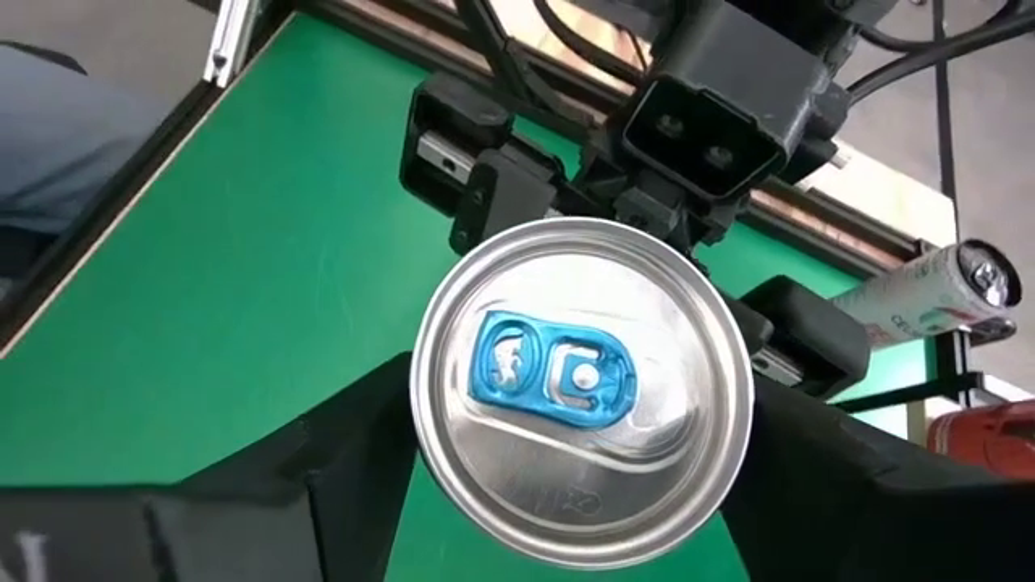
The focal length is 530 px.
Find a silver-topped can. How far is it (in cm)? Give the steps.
Location: (584, 387)
Edges: (417, 337), (744, 446)
Apparent size = sqrt((744 - 417)^2 + (446 - 337)^2) = 345 px
Physical size ≈ 5.2 cm
Distance from the camera = focal length * physical size / apparent size = 530 * 5.2 / 345 = 8.0 cm
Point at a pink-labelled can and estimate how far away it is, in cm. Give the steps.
Location: (954, 290)
Edges: (916, 259), (939, 332)
Apparent size = sqrt((939 - 916)^2 + (332 - 259)^2) = 77 px
Physical size ≈ 5.5 cm
Distance from the camera = focal length * physical size / apparent size = 530 * 5.5 / 77 = 37.9 cm
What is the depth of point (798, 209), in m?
0.538
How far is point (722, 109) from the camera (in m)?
0.144
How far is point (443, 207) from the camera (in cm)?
21.5
